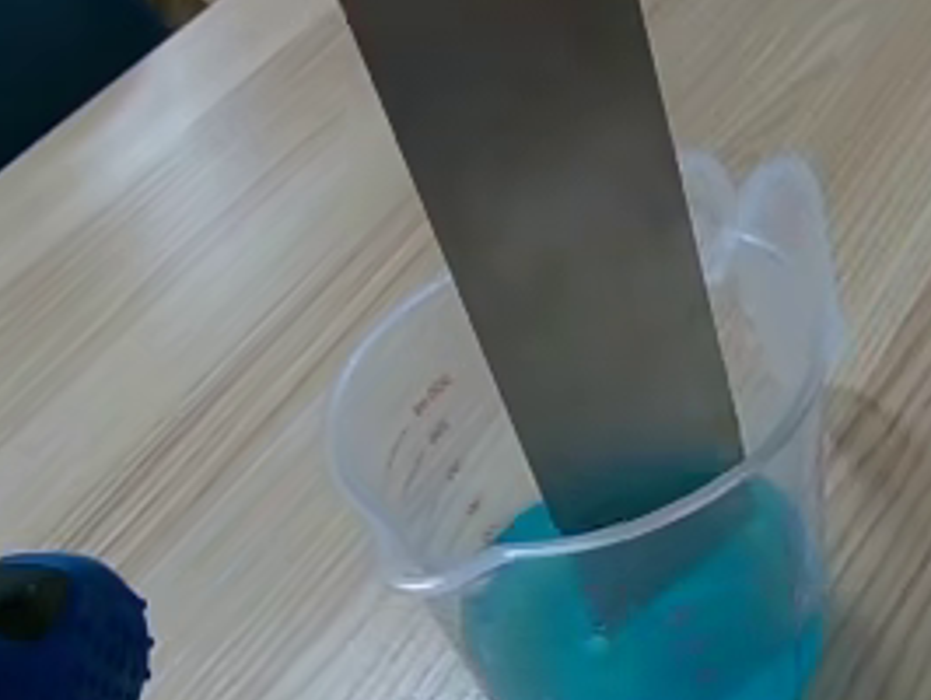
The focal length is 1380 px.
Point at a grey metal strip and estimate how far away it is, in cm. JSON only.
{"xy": [554, 180], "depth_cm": 21.5}
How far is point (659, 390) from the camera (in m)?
0.254
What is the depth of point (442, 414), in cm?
28.7
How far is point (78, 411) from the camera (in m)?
0.441
